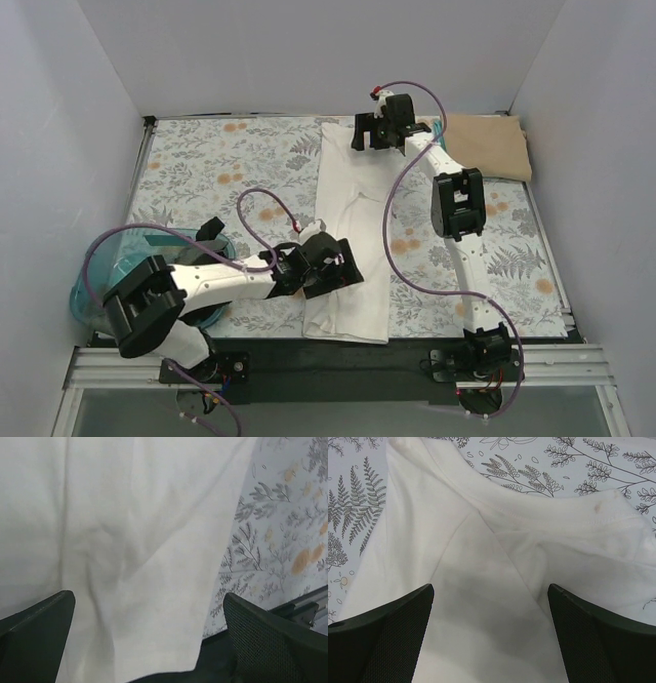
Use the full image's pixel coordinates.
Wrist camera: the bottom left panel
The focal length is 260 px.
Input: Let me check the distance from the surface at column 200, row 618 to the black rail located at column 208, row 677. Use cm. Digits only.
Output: 10.9
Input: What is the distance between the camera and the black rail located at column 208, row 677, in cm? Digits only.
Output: 33.4
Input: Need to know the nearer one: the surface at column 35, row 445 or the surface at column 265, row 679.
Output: surface at column 265, row 679
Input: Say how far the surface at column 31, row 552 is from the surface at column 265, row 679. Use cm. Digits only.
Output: 13.3
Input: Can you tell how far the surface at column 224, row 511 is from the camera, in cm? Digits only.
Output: 23.1
